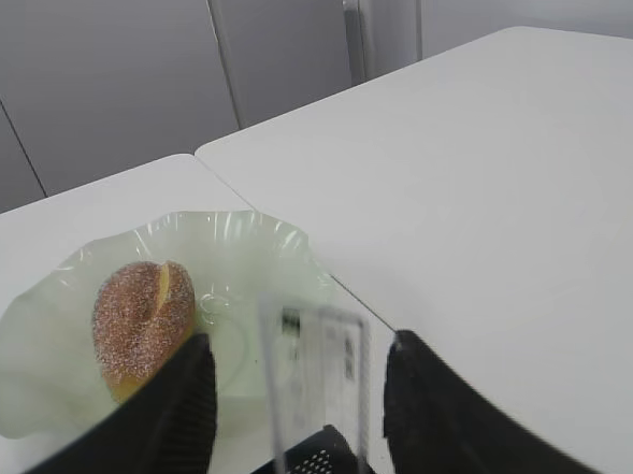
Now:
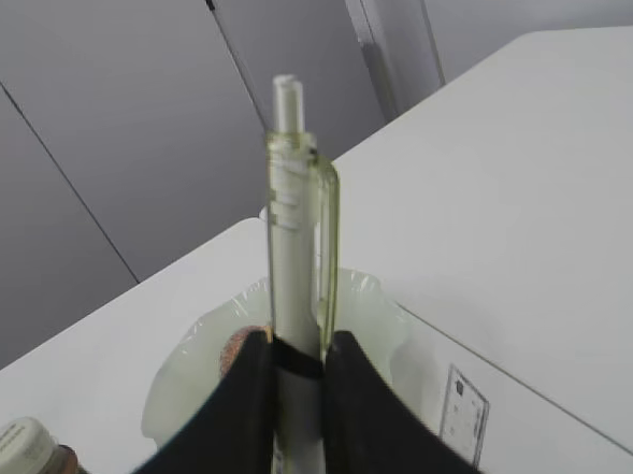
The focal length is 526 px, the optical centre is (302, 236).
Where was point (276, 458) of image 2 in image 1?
moved
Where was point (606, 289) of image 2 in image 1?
[554, 289]
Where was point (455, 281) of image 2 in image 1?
[392, 254]
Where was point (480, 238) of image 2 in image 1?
[428, 213]
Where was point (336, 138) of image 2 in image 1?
[299, 95]
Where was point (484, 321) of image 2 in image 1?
[415, 302]
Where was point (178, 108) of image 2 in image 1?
[130, 20]
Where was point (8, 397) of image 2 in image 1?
out of view
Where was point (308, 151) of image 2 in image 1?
moved
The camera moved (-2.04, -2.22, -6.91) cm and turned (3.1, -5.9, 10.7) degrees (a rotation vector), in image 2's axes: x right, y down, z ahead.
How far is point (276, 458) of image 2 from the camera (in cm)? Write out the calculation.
Match in image 1: it moved, so can't triangulate
Estimated depth ≈ 11.8 cm
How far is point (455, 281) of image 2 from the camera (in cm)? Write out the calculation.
Match in image 1: (392, 254)
Lens distortion: small
With the camera's turn undone = (392, 254) rotated by (-3.1, 5.9, -10.7) degrees = (453, 261)
Shift in y = 261 - 281 = -20 px
Pixels from centre = 261 - 236 = 25 px
Depth = (focal length * move down - pixels from centre * move ahead) / shift = (526 * (-2.22) - 25 * (-6.91)) / (-20) = (-1167.72 - (-172.75)) / (-20) = -994.97 / (-20) = 49.7 cm
